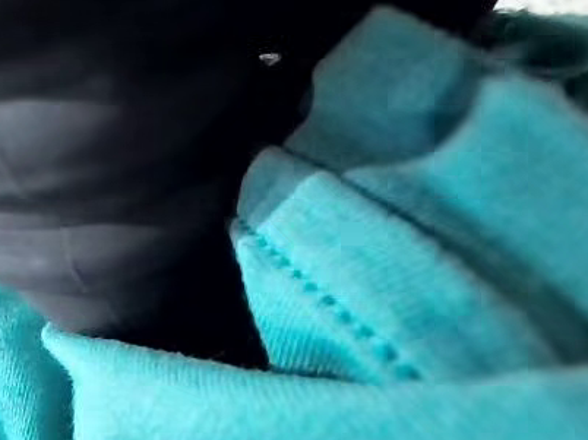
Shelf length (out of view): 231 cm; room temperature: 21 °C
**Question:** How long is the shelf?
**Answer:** 231 cm

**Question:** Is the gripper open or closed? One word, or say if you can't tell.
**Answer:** Unclear

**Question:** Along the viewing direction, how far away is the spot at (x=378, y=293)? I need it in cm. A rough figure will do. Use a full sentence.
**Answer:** From the look of it, the spot at (x=378, y=293) is 5 cm from the camera.

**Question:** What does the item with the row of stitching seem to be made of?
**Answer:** It seems to be made of soft knitted fabric.

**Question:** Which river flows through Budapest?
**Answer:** The Danube

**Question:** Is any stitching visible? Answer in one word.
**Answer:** Yes

